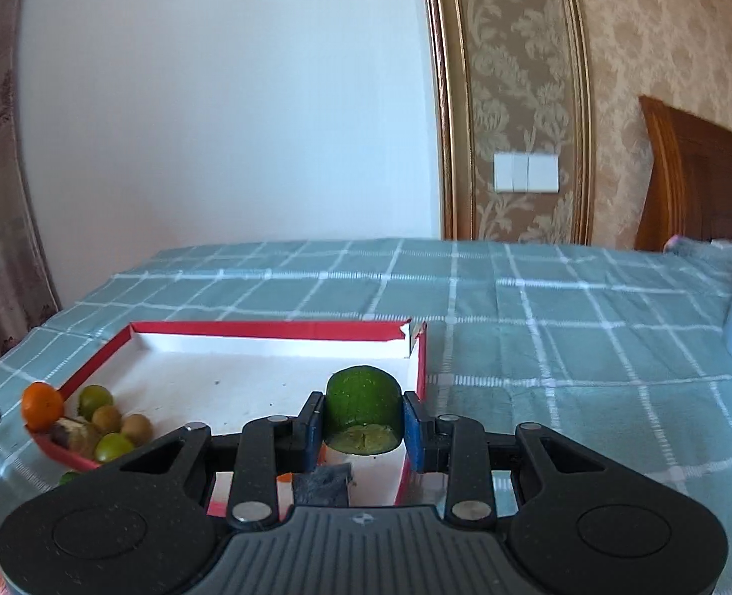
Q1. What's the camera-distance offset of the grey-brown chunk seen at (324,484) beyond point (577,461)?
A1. 4.2 inches.

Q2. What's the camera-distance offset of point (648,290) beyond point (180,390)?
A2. 4.4 inches.

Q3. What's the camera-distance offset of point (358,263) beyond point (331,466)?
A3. 14.7 inches.

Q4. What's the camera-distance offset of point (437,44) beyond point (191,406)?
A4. 14.9 inches.

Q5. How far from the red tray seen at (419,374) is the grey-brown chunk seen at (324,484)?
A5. 4.7 inches.

